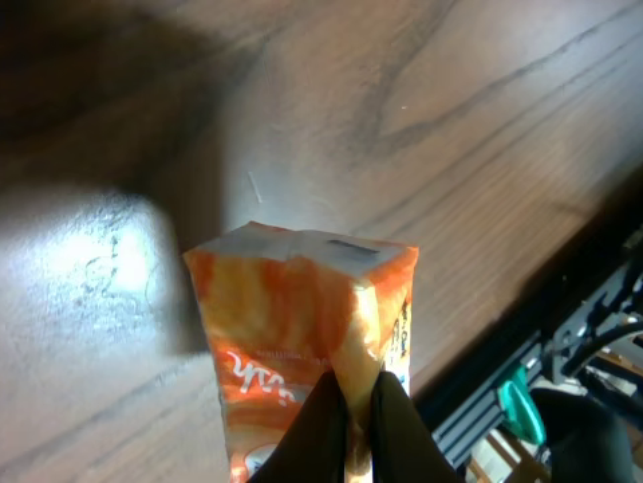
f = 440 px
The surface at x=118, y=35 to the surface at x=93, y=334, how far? 7.9 centimetres
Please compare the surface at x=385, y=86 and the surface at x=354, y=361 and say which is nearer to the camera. the surface at x=354, y=361
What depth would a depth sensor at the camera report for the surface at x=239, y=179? 13.1 centimetres
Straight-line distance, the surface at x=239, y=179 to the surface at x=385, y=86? 5.8 centimetres
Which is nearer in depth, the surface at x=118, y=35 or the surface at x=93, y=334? the surface at x=118, y=35
